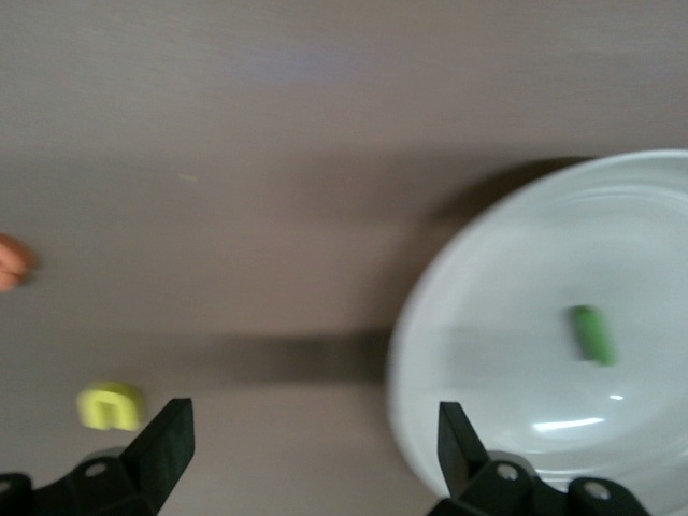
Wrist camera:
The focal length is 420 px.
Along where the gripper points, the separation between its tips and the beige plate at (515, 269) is 3.0 cm.
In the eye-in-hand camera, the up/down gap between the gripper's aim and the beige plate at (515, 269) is 5.2 cm up.
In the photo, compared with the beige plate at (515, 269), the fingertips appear lower.
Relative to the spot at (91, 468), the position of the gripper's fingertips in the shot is higher.
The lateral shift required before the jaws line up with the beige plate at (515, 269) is 8.8 cm right.
